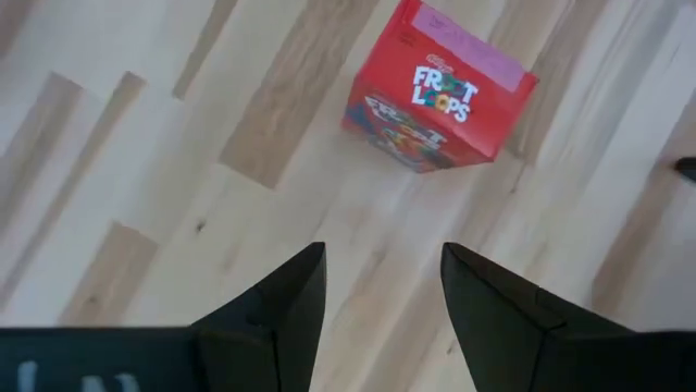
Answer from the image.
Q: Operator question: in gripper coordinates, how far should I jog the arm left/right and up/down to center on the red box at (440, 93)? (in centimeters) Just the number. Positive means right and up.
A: +2.9, +4.5
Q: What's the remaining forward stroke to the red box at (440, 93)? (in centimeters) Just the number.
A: 6.4
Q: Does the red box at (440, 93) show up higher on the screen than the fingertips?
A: yes
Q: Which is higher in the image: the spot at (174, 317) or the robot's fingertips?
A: the robot's fingertips
